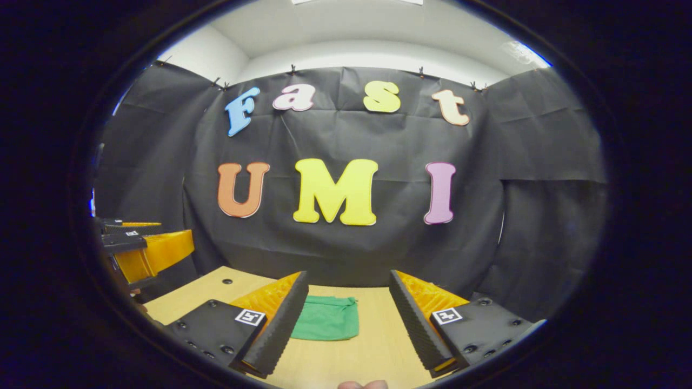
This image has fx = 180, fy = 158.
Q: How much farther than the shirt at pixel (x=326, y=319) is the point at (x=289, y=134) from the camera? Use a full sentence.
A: With the shirt at pixel (x=326, y=319) set to zero depth, the point at (x=289, y=134) sits at 29.8 centimeters.
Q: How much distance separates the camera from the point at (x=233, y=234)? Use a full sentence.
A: The point at (x=233, y=234) appears at a camera distance of 71.3 centimeters.
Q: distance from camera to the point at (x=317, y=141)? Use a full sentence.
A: Looking through the camera, the point at (x=317, y=141) is about 75.2 centimeters away.
